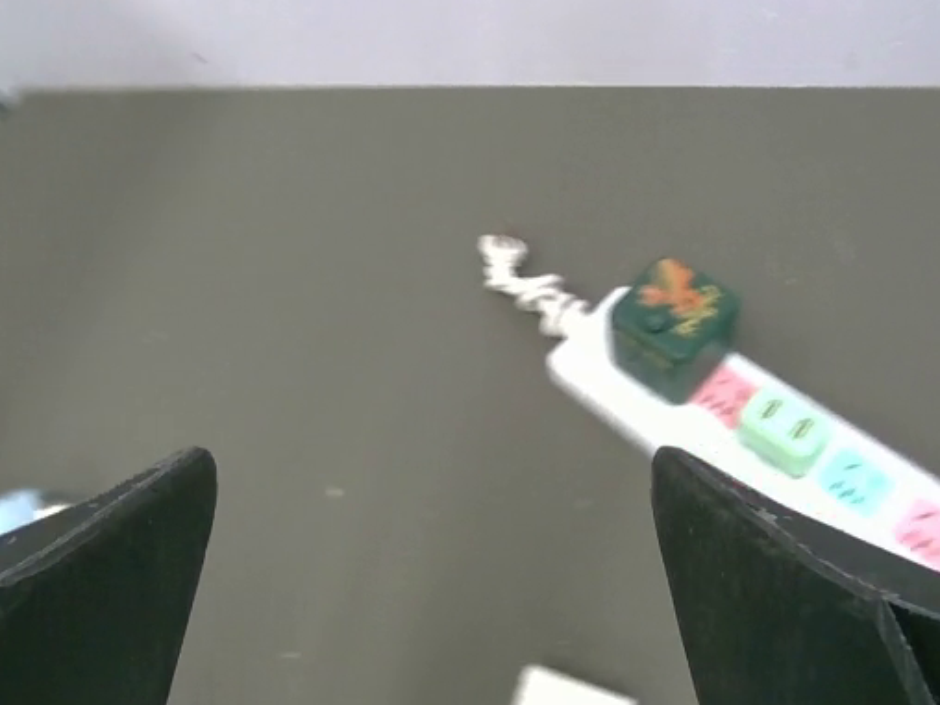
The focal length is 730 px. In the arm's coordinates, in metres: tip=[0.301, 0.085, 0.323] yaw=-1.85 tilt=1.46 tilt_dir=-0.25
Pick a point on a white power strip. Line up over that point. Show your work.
White power strip: at (861, 489)
Going straight down, the gripper lands at: (583, 685)
Offset right in the picture ≈ 0.159 m
Offset up in the picture ≈ 0.090 m
Picture right, in the arm's axes = (cos(yaw), sin(yaw)) = (cos(-1.85), sin(-1.85)) = (-0.276, -0.961)
Picture up, in the arm's axes = (-sin(yaw), cos(yaw)) = (0.961, -0.276)
Move = offset right * picture right + offset up * picture up = 0.159 * (-0.276, -0.961) + 0.090 * (0.961, -0.276) = (0.043, -0.178) m
New position = tip + move = (0.301, 0.085) + (0.043, -0.178) = (0.344, -0.093) m
Distance to move = sqrt(0.043^2 + (-0.178)^2) = 0.183 m
Lined up to begin with (within 0.02 m)? 0.183 >= 0.02, so no
